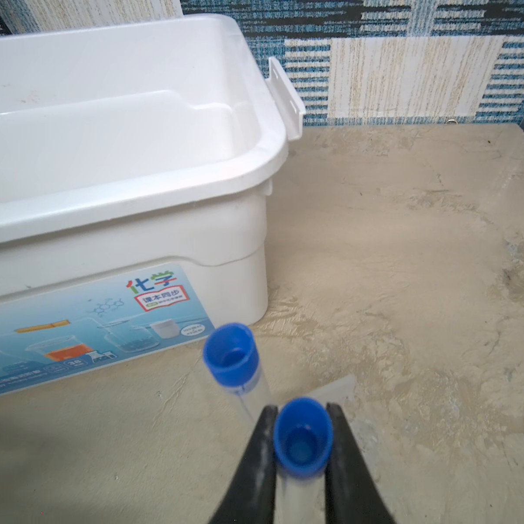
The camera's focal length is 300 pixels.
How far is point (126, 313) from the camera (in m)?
0.193
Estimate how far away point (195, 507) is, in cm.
19.5
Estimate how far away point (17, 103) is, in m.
0.264
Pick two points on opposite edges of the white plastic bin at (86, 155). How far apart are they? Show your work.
Actual size ~ 25.9 cm
Edge pixels: (71, 31), (107, 363)
Apparent size = sqrt((107 - 71)**2 + (363 - 31)**2) = 334 px
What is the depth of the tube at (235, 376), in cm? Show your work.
Actual size ~ 1.3 cm
Edge pixels: (218, 382), (261, 368)
Apparent size = sqrt((261 - 218)**2 + (382 - 368)**2) = 45 px
Distance = focal length * actual size / apparent size = 300 * 1.3 / 45 = 8.7 cm
